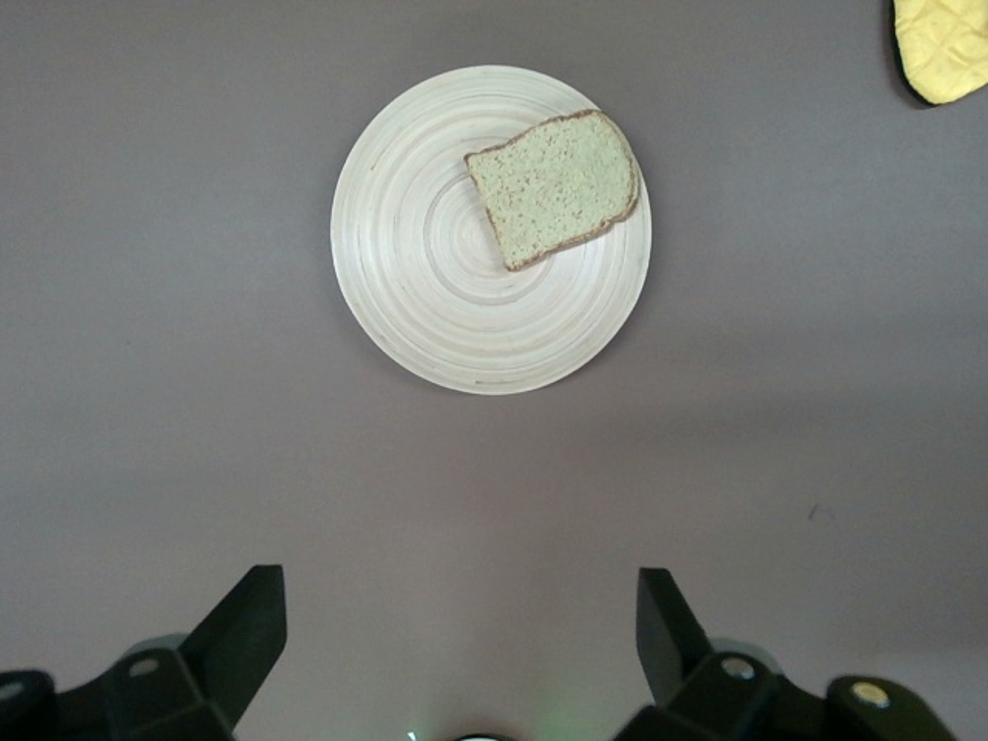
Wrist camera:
**The toast width?**
about 14.3 cm

**What is the depth value of the plate?**
about 59.8 cm

